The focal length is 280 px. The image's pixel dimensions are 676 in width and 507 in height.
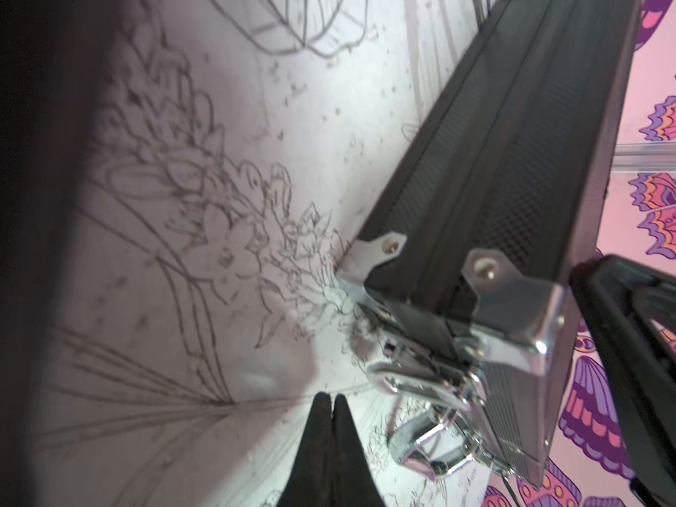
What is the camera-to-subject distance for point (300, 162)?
0.274 feet

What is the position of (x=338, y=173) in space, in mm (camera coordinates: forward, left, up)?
(96, 0, 25)

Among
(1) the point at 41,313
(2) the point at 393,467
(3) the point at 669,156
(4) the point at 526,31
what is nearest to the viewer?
(1) the point at 41,313

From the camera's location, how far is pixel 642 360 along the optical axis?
0.304ft

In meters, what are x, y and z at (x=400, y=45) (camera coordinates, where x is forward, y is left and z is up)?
(0.108, -0.024, 0.075)

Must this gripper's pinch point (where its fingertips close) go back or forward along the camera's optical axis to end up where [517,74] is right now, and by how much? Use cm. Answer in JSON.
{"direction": "forward", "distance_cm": 2.5}

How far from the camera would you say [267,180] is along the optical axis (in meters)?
0.077

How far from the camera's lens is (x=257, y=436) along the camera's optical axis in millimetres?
90

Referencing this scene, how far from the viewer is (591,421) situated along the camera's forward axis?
0.434 m

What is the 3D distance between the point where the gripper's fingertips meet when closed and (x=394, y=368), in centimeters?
2.7

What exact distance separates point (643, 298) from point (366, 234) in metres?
0.095

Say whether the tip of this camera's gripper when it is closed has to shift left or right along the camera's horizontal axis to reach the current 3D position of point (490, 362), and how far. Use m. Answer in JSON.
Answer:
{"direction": "right", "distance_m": 0.046}

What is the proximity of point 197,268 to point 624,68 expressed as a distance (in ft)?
0.592

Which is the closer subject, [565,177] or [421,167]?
[565,177]

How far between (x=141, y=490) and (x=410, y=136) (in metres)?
0.139

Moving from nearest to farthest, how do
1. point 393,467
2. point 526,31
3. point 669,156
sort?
1. point 526,31
2. point 393,467
3. point 669,156

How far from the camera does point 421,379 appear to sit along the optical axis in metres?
0.101

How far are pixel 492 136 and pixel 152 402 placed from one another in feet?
0.432

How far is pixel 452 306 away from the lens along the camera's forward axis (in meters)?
0.078

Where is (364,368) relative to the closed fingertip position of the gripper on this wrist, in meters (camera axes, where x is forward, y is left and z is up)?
(0.033, -0.014, 0.000)

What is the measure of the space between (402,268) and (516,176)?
4.7 cm

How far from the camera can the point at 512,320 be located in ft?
0.232

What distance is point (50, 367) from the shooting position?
0.167 ft

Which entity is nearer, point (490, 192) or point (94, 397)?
point (94, 397)

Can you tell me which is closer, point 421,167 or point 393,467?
point 421,167

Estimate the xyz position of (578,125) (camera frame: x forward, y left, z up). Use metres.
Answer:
(0.097, -0.081, 0.041)

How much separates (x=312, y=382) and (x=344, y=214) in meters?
0.058
